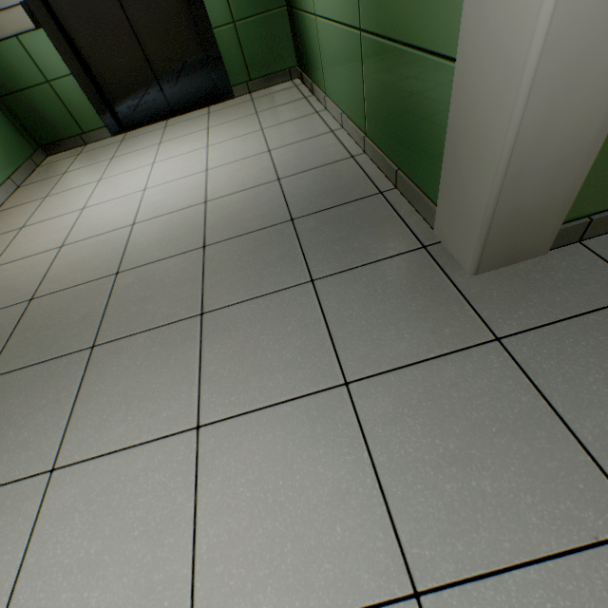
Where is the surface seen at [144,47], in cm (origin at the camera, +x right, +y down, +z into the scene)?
(-166, -267, 316)

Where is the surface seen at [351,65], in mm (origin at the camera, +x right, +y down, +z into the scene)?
(281, -1398, 1779)

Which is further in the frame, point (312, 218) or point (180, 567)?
point (312, 218)

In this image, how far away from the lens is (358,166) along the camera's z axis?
6.16 feet

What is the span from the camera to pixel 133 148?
3.09m

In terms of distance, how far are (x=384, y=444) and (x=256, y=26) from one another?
405 centimetres

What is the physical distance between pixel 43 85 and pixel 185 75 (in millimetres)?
1421

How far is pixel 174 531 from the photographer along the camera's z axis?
81cm

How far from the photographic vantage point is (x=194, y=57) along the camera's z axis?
330 centimetres

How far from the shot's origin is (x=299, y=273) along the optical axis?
136cm

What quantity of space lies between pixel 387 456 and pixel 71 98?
14.7ft

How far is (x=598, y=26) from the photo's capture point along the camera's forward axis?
64 centimetres

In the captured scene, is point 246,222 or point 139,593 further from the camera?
point 246,222

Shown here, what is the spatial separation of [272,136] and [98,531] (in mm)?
2633

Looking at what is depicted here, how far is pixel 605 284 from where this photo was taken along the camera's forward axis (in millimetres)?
1012

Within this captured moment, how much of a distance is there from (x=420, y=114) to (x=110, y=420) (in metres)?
1.64

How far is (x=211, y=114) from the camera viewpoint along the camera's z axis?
3301 mm

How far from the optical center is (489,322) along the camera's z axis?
3.32ft

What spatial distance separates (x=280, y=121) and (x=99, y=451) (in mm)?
2753

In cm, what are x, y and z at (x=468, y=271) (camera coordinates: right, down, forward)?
(62, -12, 115)

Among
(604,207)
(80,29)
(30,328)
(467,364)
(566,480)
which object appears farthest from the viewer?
(80,29)

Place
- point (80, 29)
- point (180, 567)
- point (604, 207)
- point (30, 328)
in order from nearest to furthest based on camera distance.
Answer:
point (180, 567) → point (604, 207) → point (30, 328) → point (80, 29)
